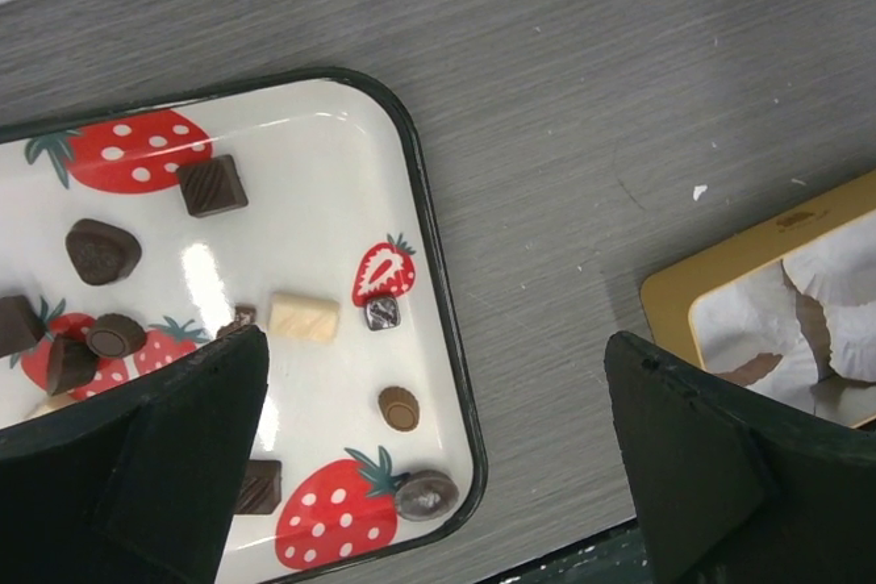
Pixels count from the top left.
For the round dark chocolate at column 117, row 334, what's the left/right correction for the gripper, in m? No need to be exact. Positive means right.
-0.16
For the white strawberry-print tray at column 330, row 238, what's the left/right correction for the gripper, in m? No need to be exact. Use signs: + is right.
-0.06
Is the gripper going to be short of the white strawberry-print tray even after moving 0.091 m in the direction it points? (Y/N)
Y
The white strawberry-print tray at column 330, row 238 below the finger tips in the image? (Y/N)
N
